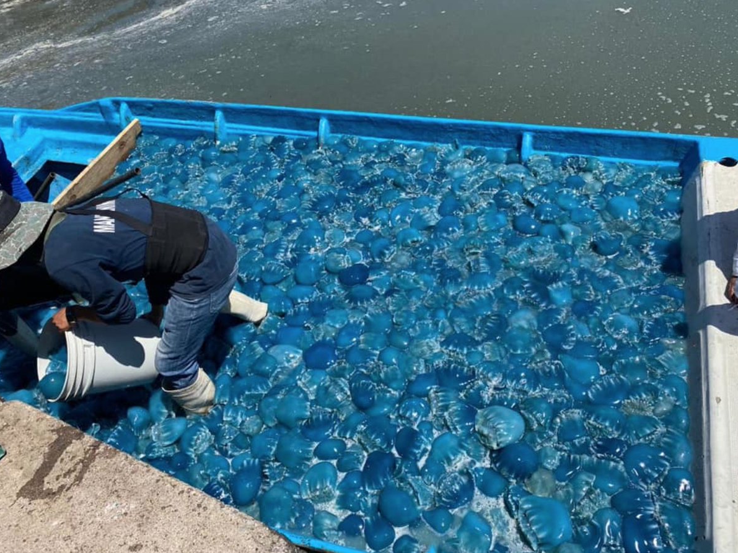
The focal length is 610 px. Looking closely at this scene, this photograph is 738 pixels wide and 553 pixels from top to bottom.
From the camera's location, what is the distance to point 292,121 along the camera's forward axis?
4.03 m

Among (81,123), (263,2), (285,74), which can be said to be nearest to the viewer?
(81,123)

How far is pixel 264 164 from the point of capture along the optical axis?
3.87m

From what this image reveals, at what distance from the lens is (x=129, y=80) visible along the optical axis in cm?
634

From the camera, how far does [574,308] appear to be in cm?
267

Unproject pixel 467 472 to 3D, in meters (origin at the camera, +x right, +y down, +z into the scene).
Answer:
(0.36, 0.71, 2.21)

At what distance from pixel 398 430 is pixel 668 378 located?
1052mm

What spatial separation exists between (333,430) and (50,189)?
9.26ft

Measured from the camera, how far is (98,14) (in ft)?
26.2

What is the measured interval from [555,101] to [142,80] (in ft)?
13.5

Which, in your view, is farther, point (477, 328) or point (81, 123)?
point (81, 123)

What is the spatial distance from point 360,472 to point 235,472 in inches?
19.8

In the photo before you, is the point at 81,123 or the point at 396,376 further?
the point at 81,123

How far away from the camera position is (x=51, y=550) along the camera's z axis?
1792 mm

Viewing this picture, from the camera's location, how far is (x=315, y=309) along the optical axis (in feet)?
9.46

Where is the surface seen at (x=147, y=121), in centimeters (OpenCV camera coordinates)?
(-158, -111, 435)

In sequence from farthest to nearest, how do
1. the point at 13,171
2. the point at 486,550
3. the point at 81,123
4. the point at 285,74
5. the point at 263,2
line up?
the point at 263,2 > the point at 285,74 > the point at 81,123 > the point at 13,171 > the point at 486,550

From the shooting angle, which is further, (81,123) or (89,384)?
(81,123)

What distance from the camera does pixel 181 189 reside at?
3.82 m

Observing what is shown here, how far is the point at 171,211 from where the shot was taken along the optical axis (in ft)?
6.86

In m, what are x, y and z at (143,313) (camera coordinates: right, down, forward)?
(-1.13, 0.19, 3.04)

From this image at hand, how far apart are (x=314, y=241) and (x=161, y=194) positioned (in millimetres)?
1223

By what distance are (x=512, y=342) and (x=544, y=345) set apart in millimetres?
136
